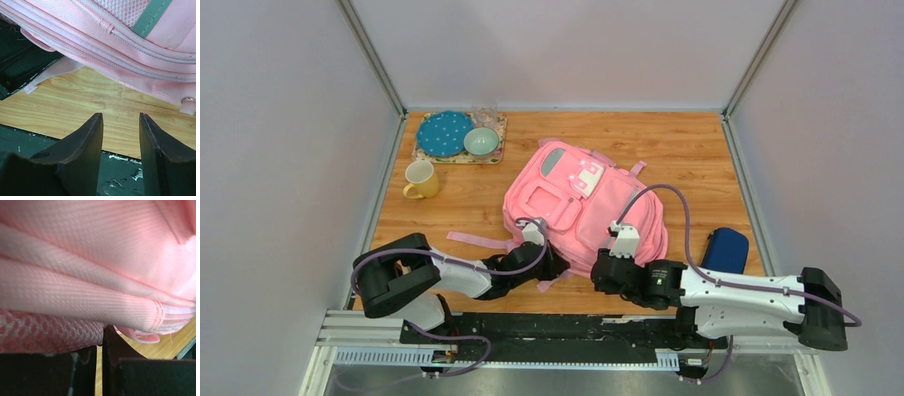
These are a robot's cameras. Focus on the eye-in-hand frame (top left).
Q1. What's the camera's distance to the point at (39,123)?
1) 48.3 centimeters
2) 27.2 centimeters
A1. 2) 27.2 centimeters

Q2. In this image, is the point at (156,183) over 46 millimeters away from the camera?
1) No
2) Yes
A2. 2) Yes

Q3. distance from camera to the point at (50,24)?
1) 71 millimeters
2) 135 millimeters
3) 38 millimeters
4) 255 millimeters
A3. 2) 135 millimeters

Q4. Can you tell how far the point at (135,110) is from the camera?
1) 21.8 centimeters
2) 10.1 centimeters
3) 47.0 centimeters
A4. 1) 21.8 centimeters

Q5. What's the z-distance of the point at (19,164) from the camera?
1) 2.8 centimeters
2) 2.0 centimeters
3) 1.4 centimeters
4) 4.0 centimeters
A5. 4) 4.0 centimeters

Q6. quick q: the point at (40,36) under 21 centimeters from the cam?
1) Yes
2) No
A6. 1) Yes

